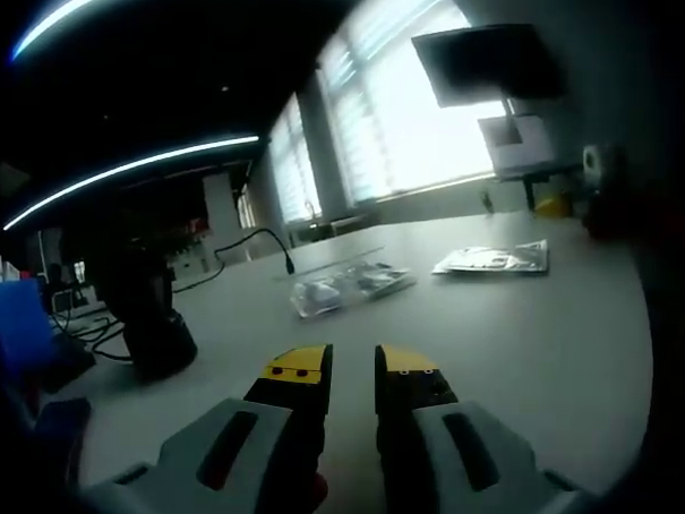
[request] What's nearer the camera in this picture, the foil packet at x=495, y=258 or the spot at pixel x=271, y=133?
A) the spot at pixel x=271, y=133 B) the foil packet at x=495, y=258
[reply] B
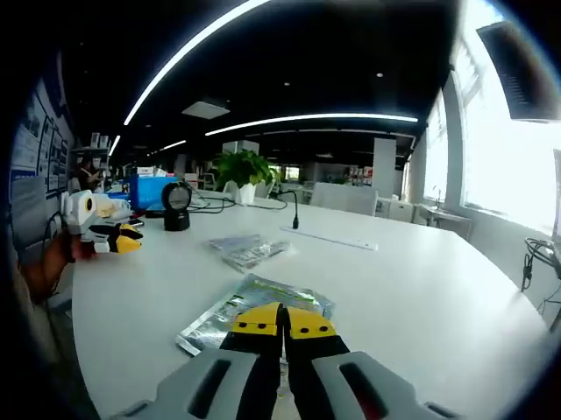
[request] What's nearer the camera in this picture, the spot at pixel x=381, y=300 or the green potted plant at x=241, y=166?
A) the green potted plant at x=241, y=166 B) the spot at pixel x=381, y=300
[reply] B
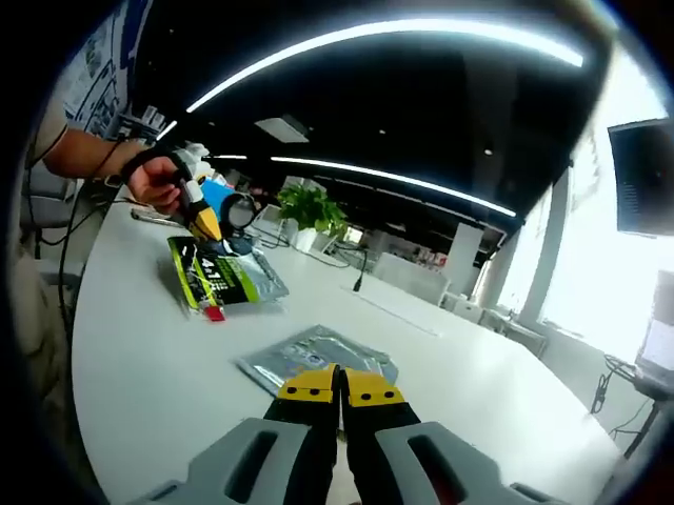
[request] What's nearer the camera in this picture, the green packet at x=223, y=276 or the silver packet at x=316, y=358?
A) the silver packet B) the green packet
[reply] A
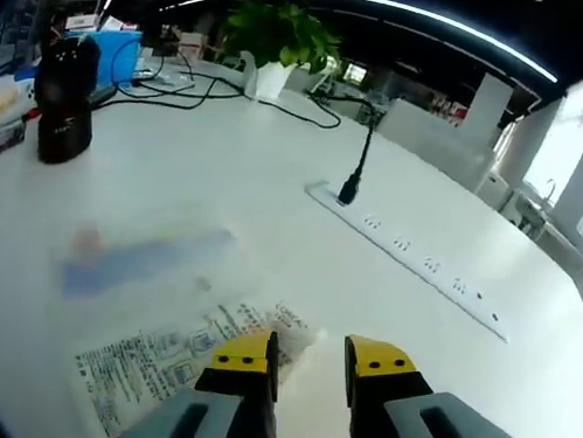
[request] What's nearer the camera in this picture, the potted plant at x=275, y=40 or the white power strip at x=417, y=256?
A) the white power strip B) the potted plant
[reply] A
